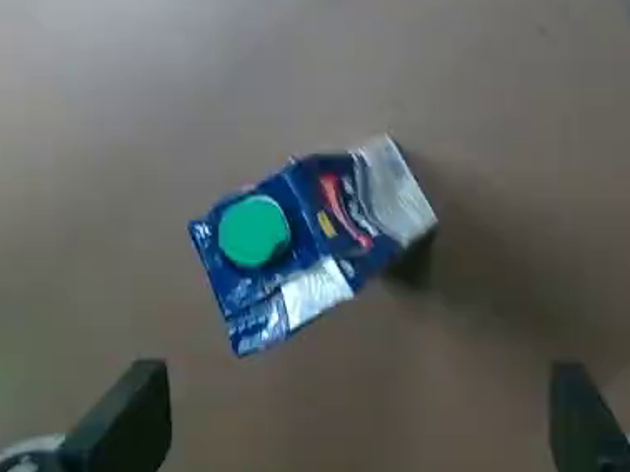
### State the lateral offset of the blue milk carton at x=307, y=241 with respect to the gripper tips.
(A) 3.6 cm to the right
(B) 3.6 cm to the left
B

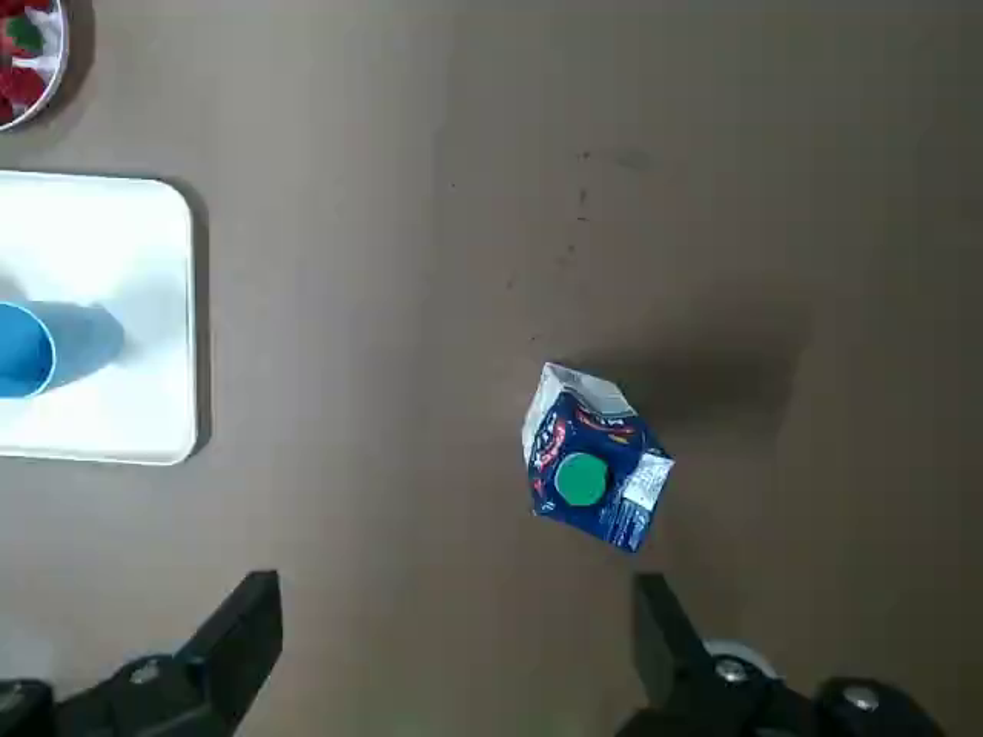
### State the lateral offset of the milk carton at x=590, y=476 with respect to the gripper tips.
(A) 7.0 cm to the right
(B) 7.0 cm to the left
A

